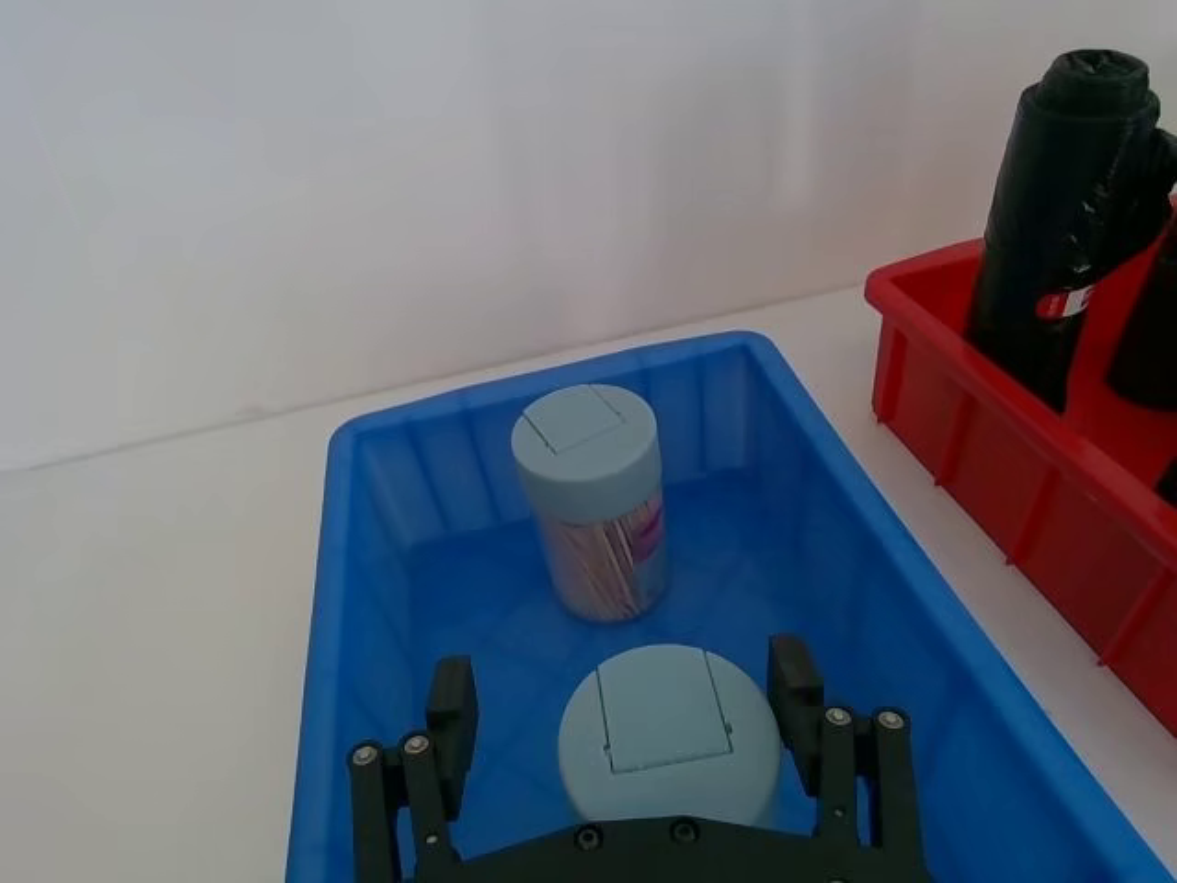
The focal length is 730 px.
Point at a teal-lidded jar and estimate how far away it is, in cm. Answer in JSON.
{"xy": [585, 451], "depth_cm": 23.0}
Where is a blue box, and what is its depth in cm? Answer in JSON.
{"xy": [786, 543], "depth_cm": 28.7}
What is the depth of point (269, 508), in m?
0.354
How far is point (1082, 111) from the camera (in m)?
0.213
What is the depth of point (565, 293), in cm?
40.4
